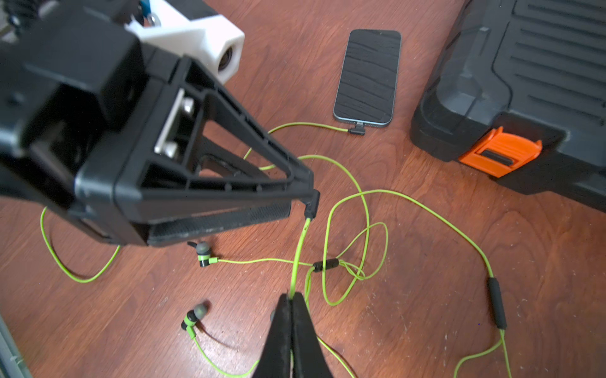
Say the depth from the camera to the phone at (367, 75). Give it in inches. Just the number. 10.8
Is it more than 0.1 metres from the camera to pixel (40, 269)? yep
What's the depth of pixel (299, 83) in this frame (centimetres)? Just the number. 29.2
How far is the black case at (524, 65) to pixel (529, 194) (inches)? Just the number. 4.2
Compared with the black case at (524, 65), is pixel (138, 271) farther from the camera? yep
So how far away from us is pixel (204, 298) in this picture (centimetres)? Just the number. 21.0
